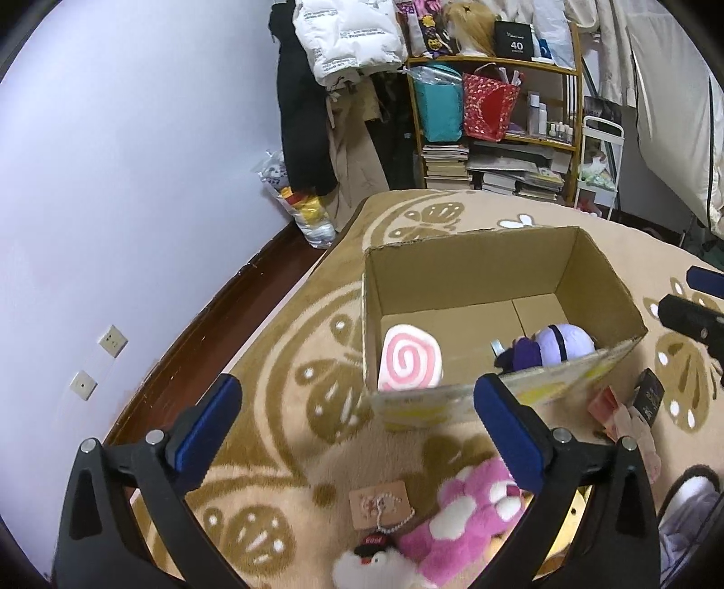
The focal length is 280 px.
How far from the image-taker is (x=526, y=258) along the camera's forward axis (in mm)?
262

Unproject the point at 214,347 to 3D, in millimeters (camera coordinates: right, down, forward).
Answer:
(-577, 208, 1003)

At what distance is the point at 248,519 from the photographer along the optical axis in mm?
200

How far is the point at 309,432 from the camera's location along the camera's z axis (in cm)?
26.7

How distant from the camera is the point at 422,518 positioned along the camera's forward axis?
0.179 metres

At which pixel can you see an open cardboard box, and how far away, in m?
[470,272], 0.280 m

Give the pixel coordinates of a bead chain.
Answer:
(380, 503)

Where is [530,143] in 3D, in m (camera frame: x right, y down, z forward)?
(0.703, -0.620, 0.855)

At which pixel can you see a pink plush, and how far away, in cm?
[462,520], 14.3 cm

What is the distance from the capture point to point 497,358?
0.267m

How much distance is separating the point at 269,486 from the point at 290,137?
1.056 meters

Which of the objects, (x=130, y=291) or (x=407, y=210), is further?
(x=130, y=291)

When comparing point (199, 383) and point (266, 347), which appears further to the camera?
point (199, 383)

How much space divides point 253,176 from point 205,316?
61.6 centimetres

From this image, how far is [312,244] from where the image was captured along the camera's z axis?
130.5 centimetres

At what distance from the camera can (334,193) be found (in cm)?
111.2

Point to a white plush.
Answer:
(375, 566)

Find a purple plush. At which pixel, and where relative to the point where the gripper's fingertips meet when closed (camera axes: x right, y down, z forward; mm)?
(551, 346), offset (185, 14, 86)

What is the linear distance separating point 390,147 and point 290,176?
44.7 cm

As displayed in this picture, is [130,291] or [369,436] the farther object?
[130,291]

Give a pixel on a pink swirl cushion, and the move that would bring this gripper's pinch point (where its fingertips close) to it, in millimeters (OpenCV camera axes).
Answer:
[409,360], offset (45, 21, 103)

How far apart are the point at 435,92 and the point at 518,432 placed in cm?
108.3

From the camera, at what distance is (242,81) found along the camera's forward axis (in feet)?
2.670
